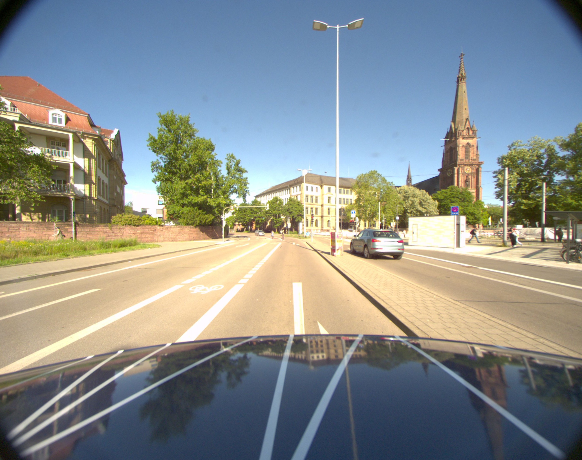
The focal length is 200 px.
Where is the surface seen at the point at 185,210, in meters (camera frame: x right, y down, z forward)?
(-16.13, -3.29, 31.02)

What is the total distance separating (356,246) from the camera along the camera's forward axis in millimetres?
12320

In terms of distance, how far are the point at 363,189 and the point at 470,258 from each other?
56.0 m

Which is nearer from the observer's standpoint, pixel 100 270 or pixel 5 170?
pixel 100 270

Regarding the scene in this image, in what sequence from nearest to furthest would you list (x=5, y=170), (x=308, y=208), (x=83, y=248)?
(x=83, y=248) < (x=5, y=170) < (x=308, y=208)

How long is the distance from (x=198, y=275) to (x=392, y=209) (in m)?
67.5

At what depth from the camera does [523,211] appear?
4116cm

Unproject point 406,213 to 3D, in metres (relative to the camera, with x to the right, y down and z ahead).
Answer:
(39.83, -6.52, 70.90)

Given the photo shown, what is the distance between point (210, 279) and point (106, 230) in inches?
882

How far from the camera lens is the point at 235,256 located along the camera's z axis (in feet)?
46.0

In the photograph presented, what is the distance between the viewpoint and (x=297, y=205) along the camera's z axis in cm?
6797

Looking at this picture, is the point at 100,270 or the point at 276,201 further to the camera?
the point at 276,201

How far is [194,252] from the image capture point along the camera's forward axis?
17128 mm

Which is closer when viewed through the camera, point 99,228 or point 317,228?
point 99,228

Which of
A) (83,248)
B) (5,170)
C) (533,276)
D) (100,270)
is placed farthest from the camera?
(5,170)

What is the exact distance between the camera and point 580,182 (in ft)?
113

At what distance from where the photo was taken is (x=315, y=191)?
3129 inches

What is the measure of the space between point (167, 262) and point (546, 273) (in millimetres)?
17517

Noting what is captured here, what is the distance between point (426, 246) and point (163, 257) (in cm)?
2188

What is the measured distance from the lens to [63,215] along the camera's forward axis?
28.6 m

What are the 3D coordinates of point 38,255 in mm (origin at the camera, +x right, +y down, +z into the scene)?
(-14087, 1291, 11352)

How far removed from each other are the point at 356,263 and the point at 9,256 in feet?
55.9

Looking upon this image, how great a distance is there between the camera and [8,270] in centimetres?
870
